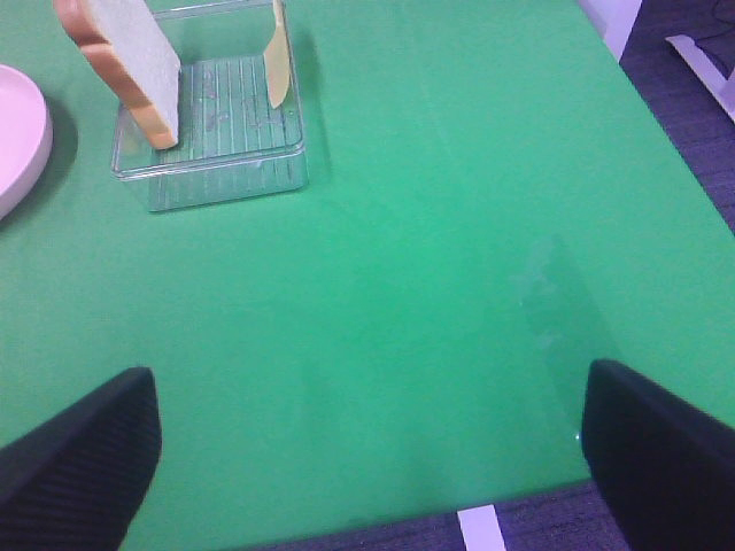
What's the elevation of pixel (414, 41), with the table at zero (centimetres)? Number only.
0.0

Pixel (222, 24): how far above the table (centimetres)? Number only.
2.1

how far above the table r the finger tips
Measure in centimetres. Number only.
20.7

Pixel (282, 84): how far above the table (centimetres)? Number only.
2.1

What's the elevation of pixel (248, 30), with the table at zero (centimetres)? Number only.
1.7

